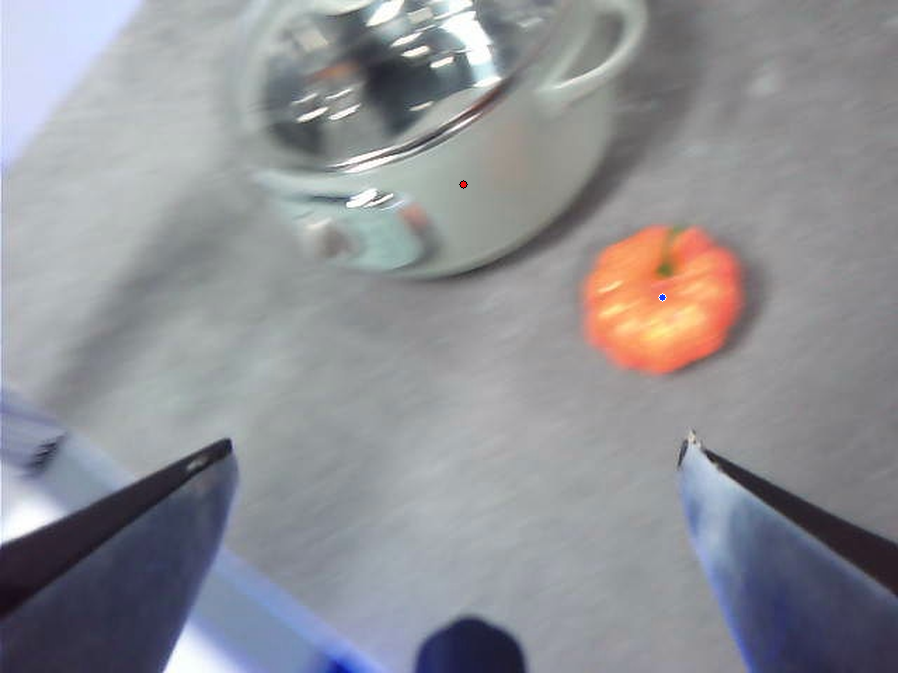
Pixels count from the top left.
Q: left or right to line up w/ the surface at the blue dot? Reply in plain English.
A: Should be right.
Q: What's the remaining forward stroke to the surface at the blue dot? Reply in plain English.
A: It's 209 mm.
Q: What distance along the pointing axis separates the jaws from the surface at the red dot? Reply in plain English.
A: 248 mm along the approach axis.
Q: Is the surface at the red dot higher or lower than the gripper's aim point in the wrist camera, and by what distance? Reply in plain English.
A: That's 22 mm up, gripper frame.
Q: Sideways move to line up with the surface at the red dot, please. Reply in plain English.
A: Estimate: 3 mm right.
